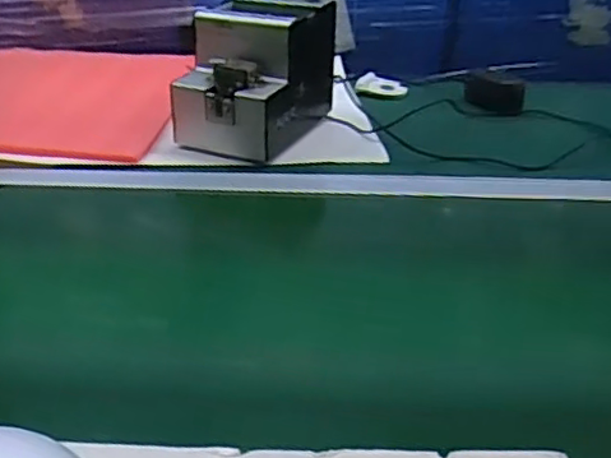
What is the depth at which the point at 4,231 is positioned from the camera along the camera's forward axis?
1.314 m

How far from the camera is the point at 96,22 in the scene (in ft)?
3.863

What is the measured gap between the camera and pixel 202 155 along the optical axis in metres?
0.834

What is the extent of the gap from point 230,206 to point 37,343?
47.3 centimetres

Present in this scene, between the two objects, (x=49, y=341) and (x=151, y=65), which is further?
(x=49, y=341)

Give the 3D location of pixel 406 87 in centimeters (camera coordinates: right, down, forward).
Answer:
(14.3, -20.3, 107.5)

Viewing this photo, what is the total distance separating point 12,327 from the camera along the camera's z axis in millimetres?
1367

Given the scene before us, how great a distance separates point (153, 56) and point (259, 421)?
31.85 inches

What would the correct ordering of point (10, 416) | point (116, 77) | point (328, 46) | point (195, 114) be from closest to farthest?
point (195, 114), point (328, 46), point (116, 77), point (10, 416)

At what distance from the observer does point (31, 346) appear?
54.82 inches

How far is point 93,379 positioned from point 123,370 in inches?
2.46

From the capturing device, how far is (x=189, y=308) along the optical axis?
1505 mm

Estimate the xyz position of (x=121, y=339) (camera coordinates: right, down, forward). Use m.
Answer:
(-0.378, 0.229, 1.467)

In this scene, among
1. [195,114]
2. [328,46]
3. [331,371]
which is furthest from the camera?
[331,371]

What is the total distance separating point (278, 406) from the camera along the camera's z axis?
156.1 cm

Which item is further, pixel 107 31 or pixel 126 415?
pixel 126 415

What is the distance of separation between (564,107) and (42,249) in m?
0.938

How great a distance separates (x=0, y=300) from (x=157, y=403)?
0.397m

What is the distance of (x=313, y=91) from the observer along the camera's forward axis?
0.904 m

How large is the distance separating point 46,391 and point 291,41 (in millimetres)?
952

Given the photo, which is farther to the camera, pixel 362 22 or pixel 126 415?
pixel 126 415

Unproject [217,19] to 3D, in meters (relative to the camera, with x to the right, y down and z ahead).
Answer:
(-0.099, -0.235, 0.819)

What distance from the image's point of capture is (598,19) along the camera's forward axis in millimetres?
1179
